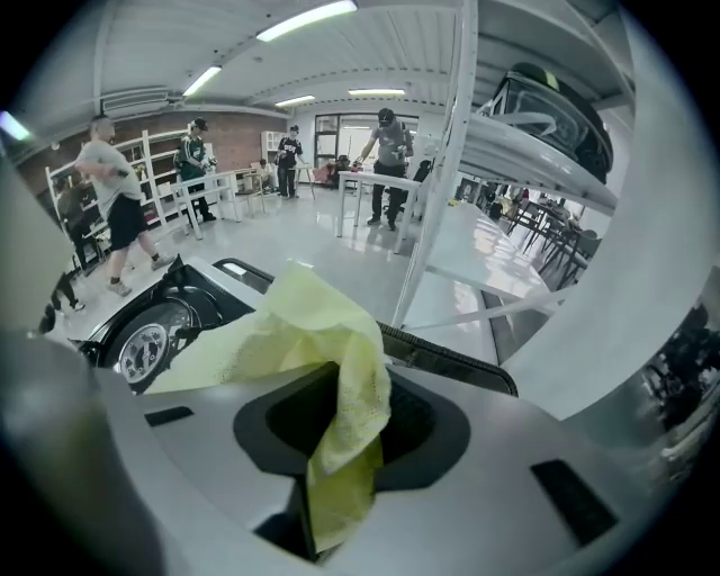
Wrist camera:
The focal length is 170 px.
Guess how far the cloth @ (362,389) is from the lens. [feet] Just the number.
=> 0.3
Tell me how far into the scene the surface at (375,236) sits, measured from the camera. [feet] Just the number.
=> 7.1
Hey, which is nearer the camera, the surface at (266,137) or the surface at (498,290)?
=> surface at (498,290)
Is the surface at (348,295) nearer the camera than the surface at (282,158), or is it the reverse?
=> surface at (348,295)
